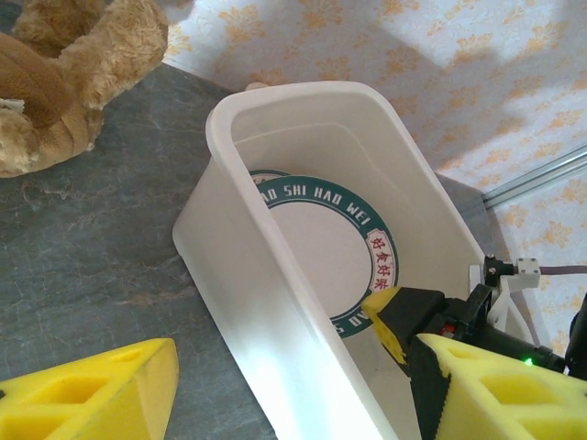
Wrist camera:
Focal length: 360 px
Viewed through the wrist-mounted camera, the plush toy at x=74, y=54 is displaced vertically from the gripper's boresight by 2.6 inches up.
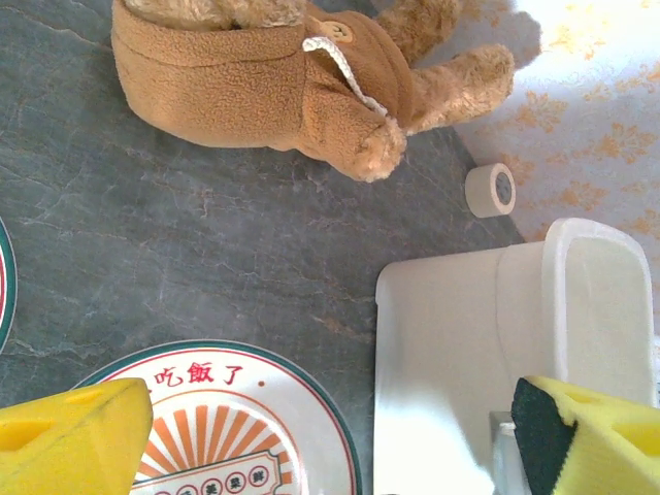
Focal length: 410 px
Viewed through the wrist-mounted camera, the plate at x=245, y=425 is displaced vertically from the gripper's boresight by 6.9 inches down.
